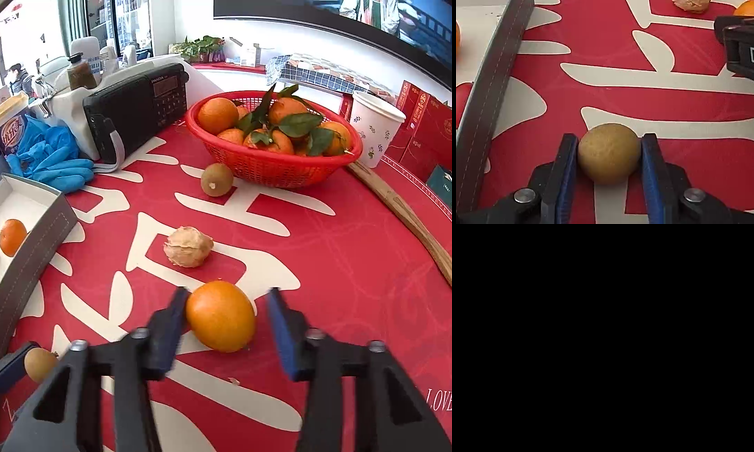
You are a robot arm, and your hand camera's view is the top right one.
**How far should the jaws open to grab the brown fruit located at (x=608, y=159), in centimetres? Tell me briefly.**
A grasp on the brown fruit located at (x=608, y=159) requires a jaw opening of about 2.6cm.

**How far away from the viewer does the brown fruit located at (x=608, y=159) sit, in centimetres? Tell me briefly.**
The brown fruit located at (x=608, y=159) appears at a camera distance of 10.4cm.

